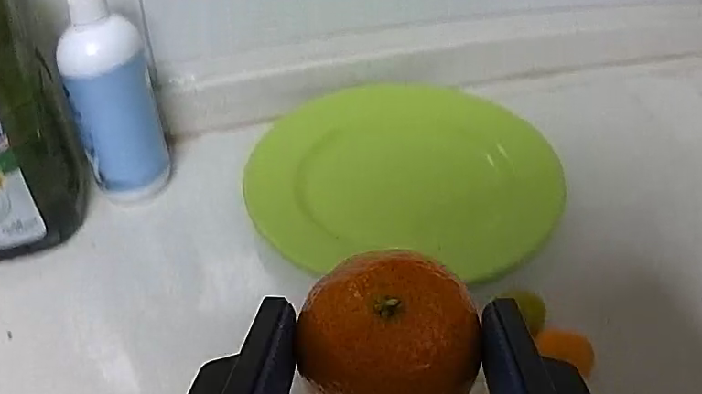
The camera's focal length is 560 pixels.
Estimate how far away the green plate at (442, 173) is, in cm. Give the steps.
Real size ≈ 22.2 cm
Opposite edges: (244, 172), (565, 190)
Apparent size = sqrt((565 - 244)^2 + (190 - 172)^2) = 322 px
Distance = focal length * real size / apparent size = 560 * 22.2 / 322 = 38.6 cm
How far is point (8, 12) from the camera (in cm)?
26.7
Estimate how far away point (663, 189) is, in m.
0.399
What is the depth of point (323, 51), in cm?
46.6
